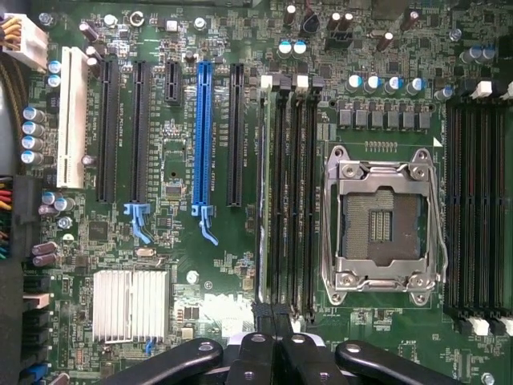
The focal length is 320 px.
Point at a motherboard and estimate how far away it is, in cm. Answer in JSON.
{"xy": [305, 156], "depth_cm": 20.5}
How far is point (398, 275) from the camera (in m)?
0.20
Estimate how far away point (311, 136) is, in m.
0.20
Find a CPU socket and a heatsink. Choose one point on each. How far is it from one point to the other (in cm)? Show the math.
CPU socket: at (381, 226), depth ≈ 20.4 cm
Heatsink: at (131, 300), depth ≈ 19.3 cm
Offset across the image ≈ 16.5 cm
Depth offset = 20.4 − 19.3 = 1.1 cm
Total distance = √(offset across the image² + depth offset²) = √(16.5² + 1.1²) = 16.5 cm
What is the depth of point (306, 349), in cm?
9.3
